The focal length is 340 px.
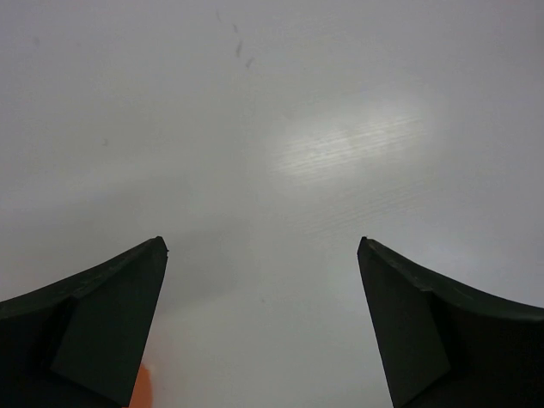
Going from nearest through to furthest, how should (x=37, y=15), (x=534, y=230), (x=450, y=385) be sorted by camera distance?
1. (x=450, y=385)
2. (x=37, y=15)
3. (x=534, y=230)

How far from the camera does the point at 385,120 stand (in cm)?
37.8

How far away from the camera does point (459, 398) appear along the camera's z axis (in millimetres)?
73

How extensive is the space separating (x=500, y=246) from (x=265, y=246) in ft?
0.946

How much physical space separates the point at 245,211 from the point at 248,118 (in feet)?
0.331

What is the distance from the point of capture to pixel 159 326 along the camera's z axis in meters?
0.366

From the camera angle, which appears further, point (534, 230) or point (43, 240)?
point (534, 230)

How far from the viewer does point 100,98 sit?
343 millimetres

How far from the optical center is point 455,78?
15.11 inches

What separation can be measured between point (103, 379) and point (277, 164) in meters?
0.292

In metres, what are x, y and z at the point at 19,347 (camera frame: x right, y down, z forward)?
(-0.049, 0.028, 0.066)

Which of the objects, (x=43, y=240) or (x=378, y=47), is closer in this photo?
(x=43, y=240)

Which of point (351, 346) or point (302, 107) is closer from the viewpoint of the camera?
point (302, 107)

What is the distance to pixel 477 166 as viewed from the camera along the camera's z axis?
15.52 inches

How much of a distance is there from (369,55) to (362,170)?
128mm

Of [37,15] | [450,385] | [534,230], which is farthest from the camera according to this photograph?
[534,230]

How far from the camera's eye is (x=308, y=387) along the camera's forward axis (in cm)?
39.0

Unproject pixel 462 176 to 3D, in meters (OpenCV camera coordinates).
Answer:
(0.226, -0.032, 0.393)

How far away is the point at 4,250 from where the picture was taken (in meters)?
0.342

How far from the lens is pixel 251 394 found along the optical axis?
1.256ft

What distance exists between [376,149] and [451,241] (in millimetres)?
144

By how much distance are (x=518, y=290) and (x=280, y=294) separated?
0.984 ft

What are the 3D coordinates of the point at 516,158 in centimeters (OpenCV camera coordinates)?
(29.6, -5.5, 39.9)
